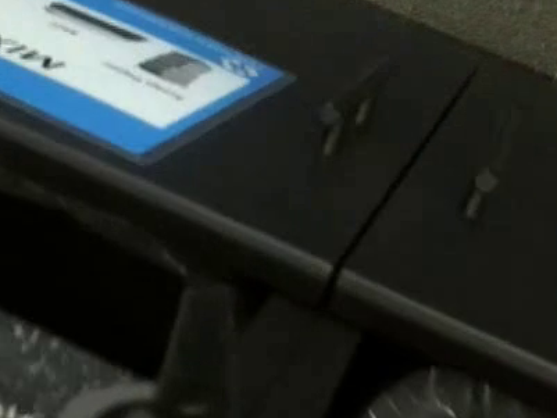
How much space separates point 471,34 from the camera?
1008mm

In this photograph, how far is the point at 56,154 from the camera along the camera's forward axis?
0.405 meters

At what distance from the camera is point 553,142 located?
0.701 metres

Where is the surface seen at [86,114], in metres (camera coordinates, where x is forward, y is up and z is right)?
(0.441, 0.041, -0.082)

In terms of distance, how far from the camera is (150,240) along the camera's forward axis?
15.93 inches

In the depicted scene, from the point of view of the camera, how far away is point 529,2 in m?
0.985

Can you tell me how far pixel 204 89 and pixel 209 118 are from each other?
0.047 metres

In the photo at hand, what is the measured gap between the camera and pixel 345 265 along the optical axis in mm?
393

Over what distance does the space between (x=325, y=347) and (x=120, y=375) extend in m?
0.138

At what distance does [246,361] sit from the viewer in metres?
0.359

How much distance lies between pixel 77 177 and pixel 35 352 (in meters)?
0.163

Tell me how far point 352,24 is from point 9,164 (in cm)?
47.5

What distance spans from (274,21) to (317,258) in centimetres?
38.3

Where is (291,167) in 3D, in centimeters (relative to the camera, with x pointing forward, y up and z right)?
(46.9, 1.9, 0.6)

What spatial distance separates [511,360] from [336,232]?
8.9 centimetres

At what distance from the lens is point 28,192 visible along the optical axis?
420 mm

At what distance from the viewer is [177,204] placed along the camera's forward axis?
15.64 inches

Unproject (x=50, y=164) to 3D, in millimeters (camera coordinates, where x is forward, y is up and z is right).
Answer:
(406, 18, -90)
